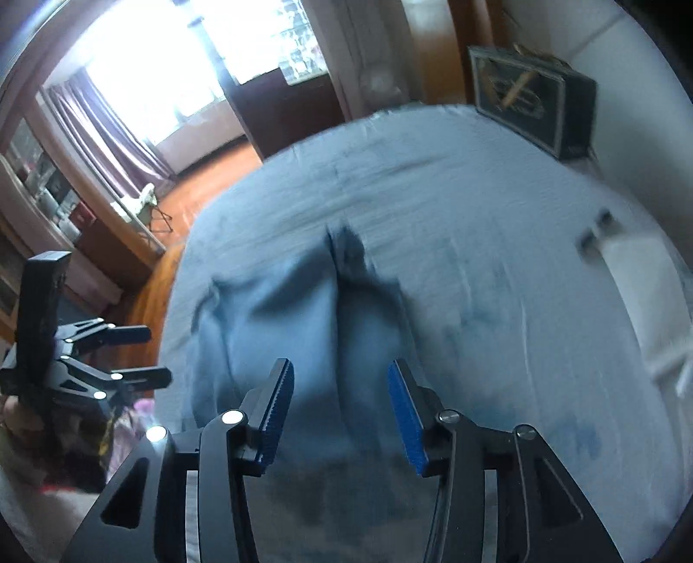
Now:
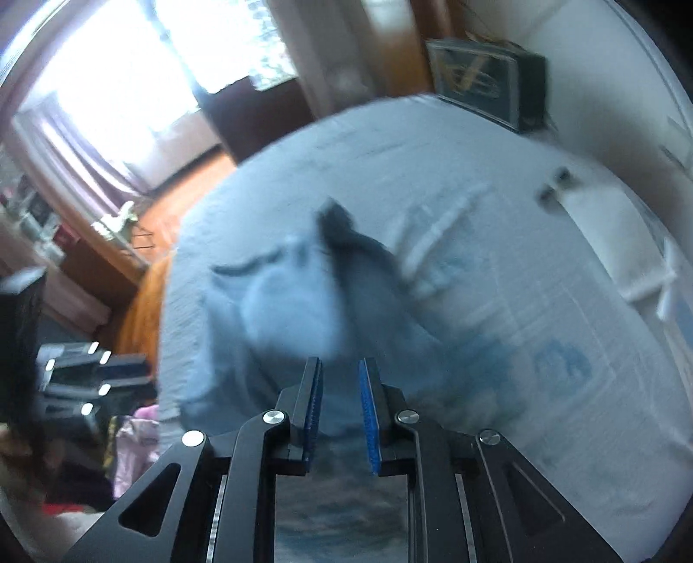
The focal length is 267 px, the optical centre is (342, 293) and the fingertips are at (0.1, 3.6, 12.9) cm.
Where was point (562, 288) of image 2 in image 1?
[590, 357]
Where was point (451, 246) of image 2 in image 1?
[479, 295]
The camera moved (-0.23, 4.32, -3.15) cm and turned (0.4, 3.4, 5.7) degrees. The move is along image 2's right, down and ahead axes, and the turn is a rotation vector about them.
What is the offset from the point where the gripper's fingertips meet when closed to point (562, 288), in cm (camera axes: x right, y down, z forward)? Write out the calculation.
Same point in image 1: (590, 357)
Lens distortion: too large to triangulate
Depth ≈ 20.6 cm
Right of the camera ≈ 22.8 cm
Down from the camera ≈ -0.5 cm
From the fingertips = (right, down, depth) − fingertips = (22.8, -0.5, 20.6) − (0.1, 3.6, 12.9) = (22.7, -4.1, 7.7) cm
Between the fingers? no
